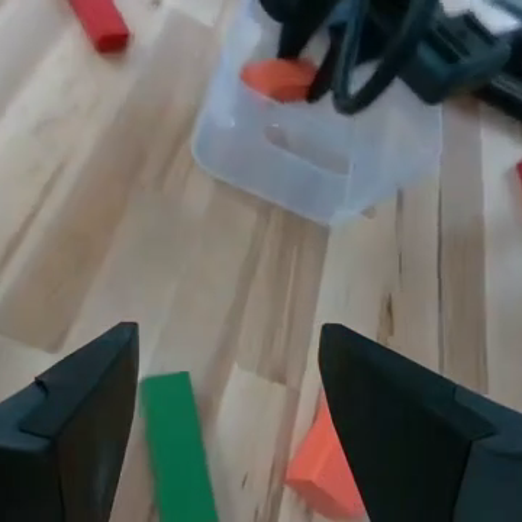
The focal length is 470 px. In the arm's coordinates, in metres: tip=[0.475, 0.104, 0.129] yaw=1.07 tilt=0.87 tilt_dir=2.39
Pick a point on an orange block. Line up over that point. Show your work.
Orange block: pixel (322, 463)
Where the gripper would land: (134, 432)
Gap right in the image ≈ 0.087 m
Gap up in the image ≈ -0.014 m
Image right, in the arm's axes = (cos(yaw), sin(yaw)) = (cos(1.07), sin(1.07)) = (0.480, 0.877)
Image up, in the arm's axes = (-sin(yaw), cos(yaw)) = (-0.877, 0.480)
Move = gap right * image right + gap up * image up = 0.087 * (0.480, 0.877) + (-0.014) * (-0.877, 0.480) = (0.054, 0.070) m
Target = tip + move = (0.475, 0.104) + (0.054, 0.070) = (0.529, 0.174) m
Length of the move = sqrt(0.054^2 + 0.070^2) = 0.088 m
Lined up before the move (within 0.02 m)? 0.088 >= 0.02, so no
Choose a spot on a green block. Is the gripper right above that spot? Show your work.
Green block: pixel (179, 453)
Where the gripper would land: (134, 432)
Gap right in the image ≈ 0.019 m
Gap up in the image ≈ -0.010 m
Image right, in the arm's axes = (cos(yaw), sin(yaw)) = (cos(1.07), sin(1.07)) = (0.480, 0.877)
Image up, in the arm's axes = (-sin(yaw), cos(yaw)) = (-0.877, 0.480)
Move = gap right * image right + gap up * image up = 0.019 * (0.480, 0.877) + (-0.010) * (-0.877, 0.480) = (0.018, 0.012) m
Target = tip + move = (0.475, 0.104) + (0.018, 0.012) = (0.493, 0.116) m
Length of the move = sqrt(0.018^2 + 0.012^2) = 0.022 m
Lined up (within 0.02 m)? 0.022 >= 0.02, so no
